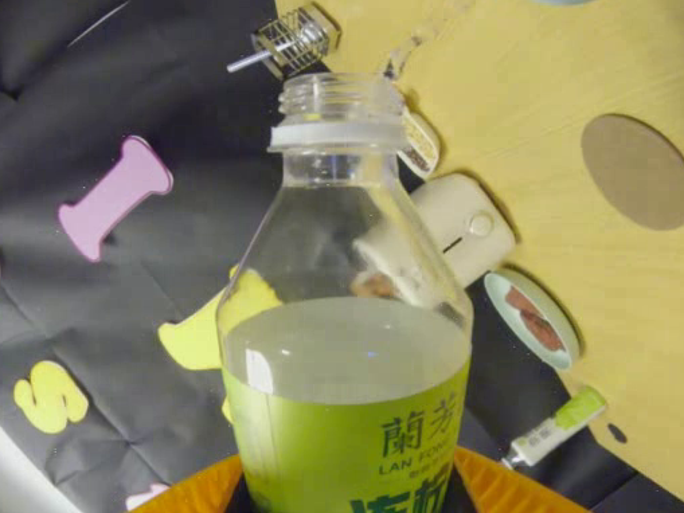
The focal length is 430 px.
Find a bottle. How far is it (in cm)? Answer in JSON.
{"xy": [346, 314], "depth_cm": 8.8}
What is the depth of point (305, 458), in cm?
9.0
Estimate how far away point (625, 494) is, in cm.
68.7
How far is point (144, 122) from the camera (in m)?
0.748
